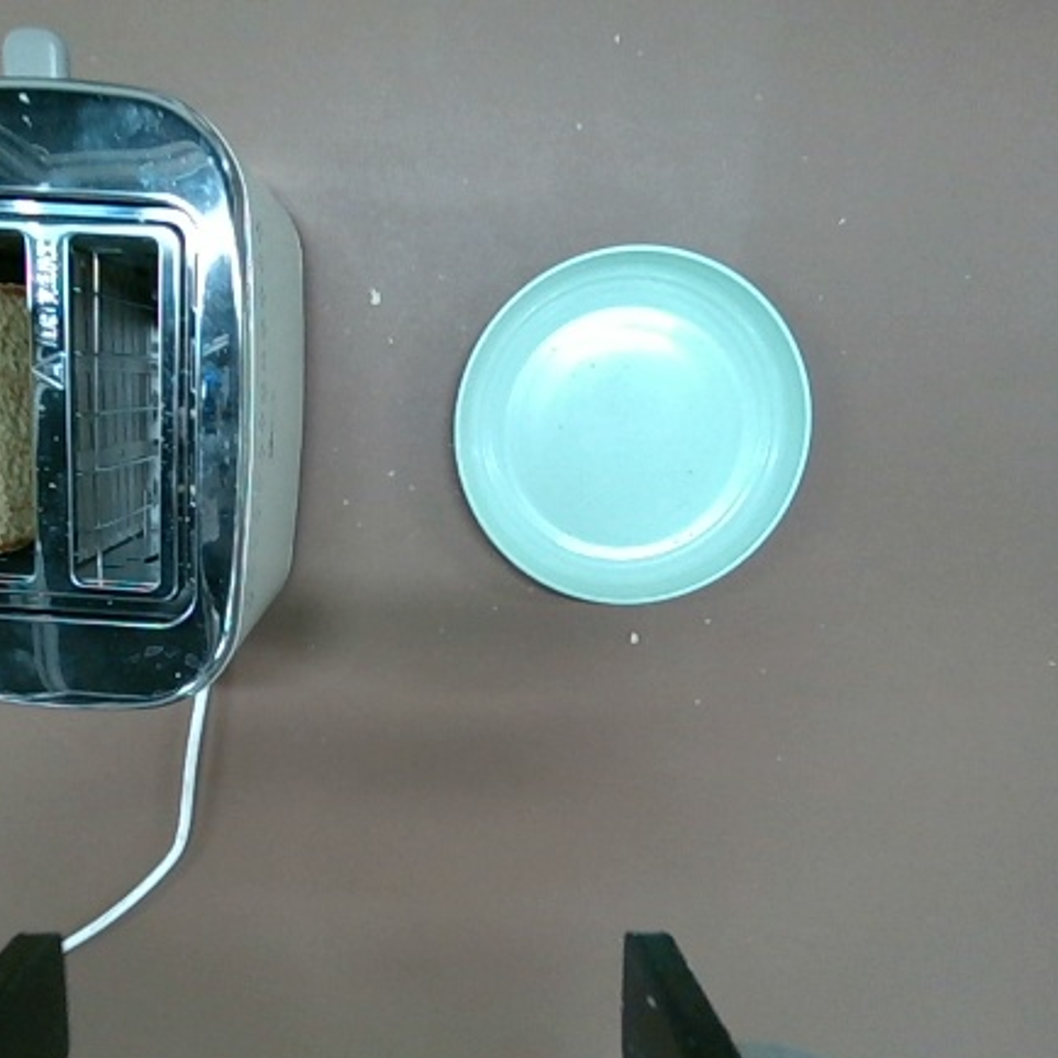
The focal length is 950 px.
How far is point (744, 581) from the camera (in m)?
0.566
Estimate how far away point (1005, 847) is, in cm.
60.0
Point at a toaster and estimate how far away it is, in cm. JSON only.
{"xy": [259, 366], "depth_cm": 38.6}
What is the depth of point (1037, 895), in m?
0.607
